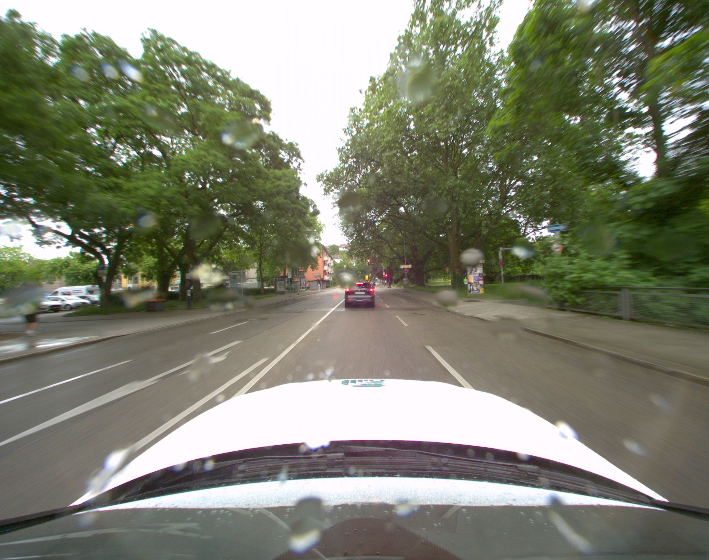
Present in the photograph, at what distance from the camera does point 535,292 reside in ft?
60.7

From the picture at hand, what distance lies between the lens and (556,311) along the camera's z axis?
1021 cm

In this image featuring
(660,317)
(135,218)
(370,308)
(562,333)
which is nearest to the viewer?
(562,333)

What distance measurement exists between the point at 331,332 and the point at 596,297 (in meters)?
8.78

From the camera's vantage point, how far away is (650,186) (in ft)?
26.2

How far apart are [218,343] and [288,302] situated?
58.7ft

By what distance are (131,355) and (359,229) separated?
30366mm

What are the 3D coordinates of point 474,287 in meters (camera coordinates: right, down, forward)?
(9.04, 0.68, 20.76)

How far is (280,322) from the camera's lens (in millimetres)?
10627

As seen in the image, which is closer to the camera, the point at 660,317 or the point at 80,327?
the point at 660,317

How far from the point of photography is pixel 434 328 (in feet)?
28.0

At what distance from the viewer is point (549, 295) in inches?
416

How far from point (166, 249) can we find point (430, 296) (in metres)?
24.0

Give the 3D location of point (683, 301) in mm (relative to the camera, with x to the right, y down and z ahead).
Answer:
(9602, 679, 7854)

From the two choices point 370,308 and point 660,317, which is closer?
point 660,317

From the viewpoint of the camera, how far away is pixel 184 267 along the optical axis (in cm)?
2413

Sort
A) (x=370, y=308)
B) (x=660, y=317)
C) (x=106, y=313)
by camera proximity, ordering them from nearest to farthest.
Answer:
(x=660, y=317) → (x=370, y=308) → (x=106, y=313)

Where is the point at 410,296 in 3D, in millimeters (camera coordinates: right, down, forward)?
(5251, 1808, 26978)

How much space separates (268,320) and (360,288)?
5.62 m

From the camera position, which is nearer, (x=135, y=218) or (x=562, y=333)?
(x=562, y=333)

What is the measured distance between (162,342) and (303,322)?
442cm

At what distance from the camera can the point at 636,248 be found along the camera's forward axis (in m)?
9.17

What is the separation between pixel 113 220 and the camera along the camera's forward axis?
1015 cm
